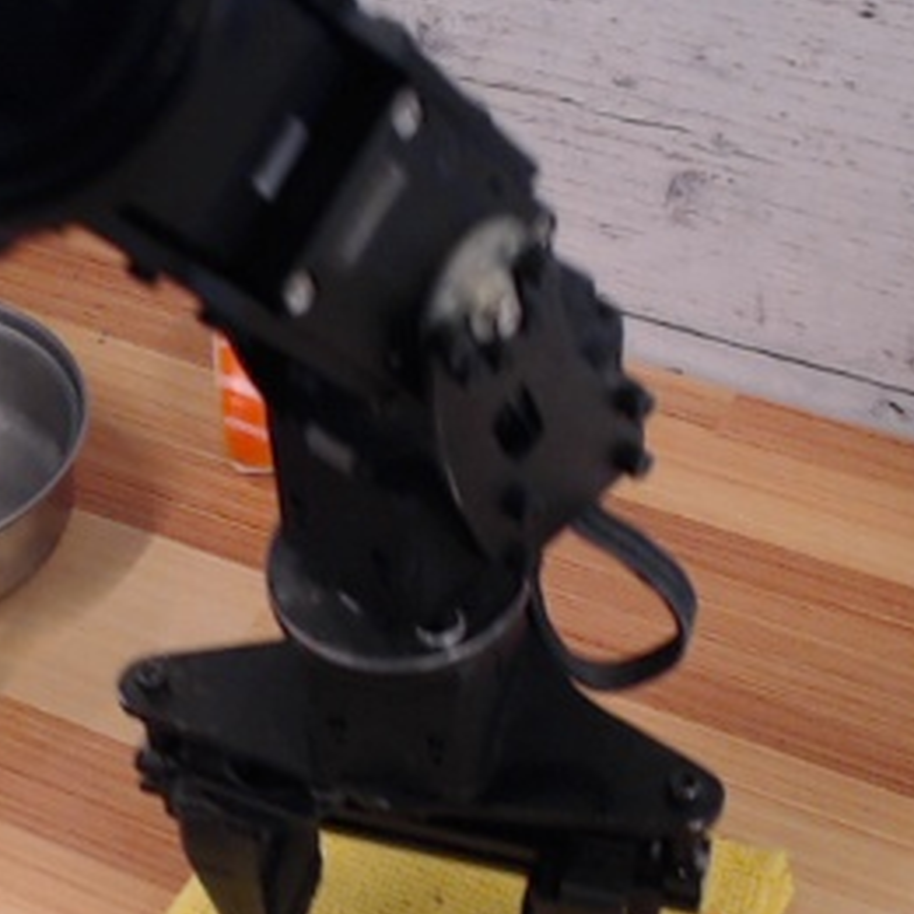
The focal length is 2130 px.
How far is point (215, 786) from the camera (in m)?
0.37
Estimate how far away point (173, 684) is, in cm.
36.2
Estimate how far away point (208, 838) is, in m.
0.37
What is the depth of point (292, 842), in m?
0.39
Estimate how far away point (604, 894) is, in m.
0.35
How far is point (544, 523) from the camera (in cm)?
29.8
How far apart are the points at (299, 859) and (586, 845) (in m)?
0.07
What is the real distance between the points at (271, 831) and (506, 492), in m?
0.10
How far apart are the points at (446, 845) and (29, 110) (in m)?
0.20
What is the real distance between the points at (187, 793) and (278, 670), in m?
0.03
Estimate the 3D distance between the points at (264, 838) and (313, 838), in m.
0.04
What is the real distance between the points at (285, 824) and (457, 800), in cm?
5.6
